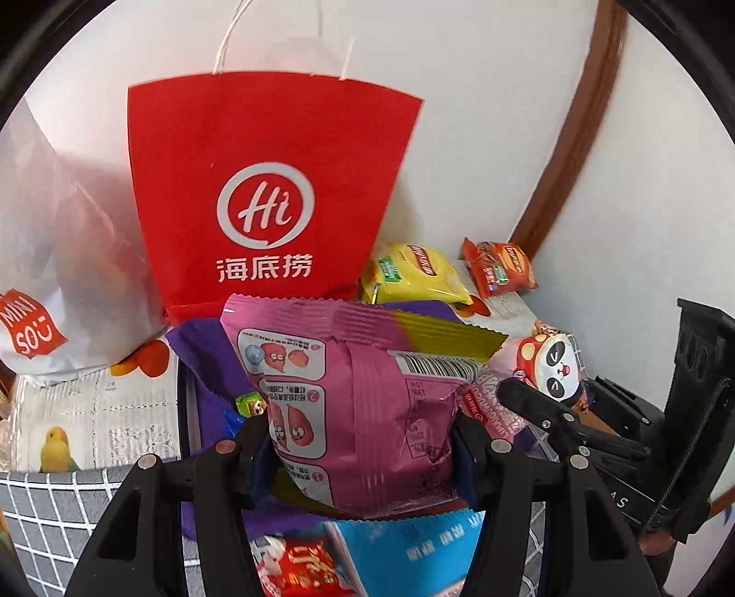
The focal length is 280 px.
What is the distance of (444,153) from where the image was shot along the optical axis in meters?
0.381

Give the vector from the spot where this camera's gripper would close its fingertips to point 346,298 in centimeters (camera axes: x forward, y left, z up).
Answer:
(20.8, 1.9, 6.0)

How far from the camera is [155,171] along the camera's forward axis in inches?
5.78

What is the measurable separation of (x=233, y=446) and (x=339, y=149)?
0.706 ft

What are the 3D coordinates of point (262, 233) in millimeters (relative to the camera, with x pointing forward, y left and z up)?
(235, 91, 77)

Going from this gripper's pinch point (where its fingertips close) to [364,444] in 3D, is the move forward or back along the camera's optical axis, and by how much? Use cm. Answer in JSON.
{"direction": "back", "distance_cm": 5.9}

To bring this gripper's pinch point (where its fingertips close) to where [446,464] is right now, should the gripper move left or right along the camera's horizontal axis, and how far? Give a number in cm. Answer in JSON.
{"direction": "right", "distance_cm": 2.7}

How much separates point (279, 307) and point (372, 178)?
18.7cm

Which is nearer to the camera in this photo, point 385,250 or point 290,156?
point 290,156

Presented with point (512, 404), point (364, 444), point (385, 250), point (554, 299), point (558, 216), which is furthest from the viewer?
point (554, 299)

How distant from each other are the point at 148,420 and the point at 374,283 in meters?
0.315

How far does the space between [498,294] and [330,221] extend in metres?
0.399

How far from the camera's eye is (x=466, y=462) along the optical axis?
0.240 feet

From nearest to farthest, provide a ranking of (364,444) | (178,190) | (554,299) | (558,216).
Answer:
(364,444), (178,190), (558,216), (554,299)

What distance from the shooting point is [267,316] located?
0.279 feet

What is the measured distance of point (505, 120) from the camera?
0.357m

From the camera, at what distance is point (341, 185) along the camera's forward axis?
0.737ft

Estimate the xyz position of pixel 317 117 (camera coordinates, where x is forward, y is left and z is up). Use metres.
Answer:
(0.169, 0.034, 0.150)

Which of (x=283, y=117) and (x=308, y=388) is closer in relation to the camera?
(x=308, y=388)

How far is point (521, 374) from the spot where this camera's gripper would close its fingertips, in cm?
9.6

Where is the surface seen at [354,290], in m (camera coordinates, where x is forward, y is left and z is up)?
(0.336, 0.010, 0.034)

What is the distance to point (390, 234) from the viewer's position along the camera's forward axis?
463 mm

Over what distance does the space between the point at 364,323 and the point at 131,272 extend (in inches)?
10.92

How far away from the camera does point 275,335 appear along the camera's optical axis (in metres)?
0.081

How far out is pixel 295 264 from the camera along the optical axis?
274mm

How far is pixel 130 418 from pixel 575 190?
0.849m
